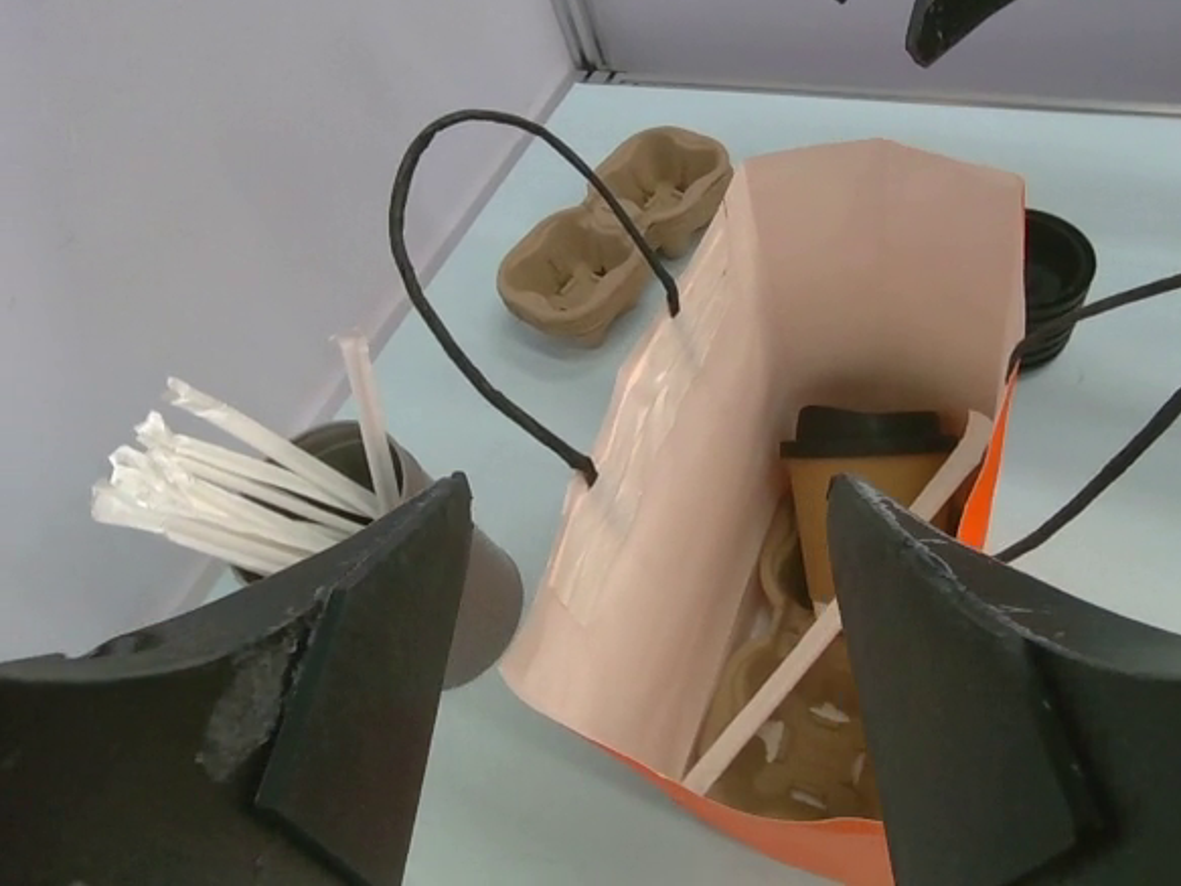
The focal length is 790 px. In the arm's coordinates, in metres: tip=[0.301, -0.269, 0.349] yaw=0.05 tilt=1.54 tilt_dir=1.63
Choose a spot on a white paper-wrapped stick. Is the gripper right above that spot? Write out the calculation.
White paper-wrapped stick: at (183, 394)
Spot straight below the gripper: (822, 819)
Offset right in the picture ≈ -0.281 m
Offset up in the picture ≈ 0.174 m
Picture right, in the arm's axes = (cos(yaw), sin(yaw)) = (cos(0.05), sin(0.05)) = (0.999, 0.050)
Picture up, in the arm's axes = (-sin(yaw), cos(yaw)) = (-0.050, 0.999)
Move = offset right * picture right + offset up * picture up = -0.281 * (0.999, 0.050) + 0.174 * (-0.050, 0.999) = (-0.289, 0.160) m
Goal = tip + move = (0.301, -0.269) + (-0.289, 0.160) = (0.012, -0.109) m
Distance to move = sqrt((-0.289)^2 + 0.160^2) = 0.330 m
Lined up (within 0.02 m)? 0.330 >= 0.02, so no
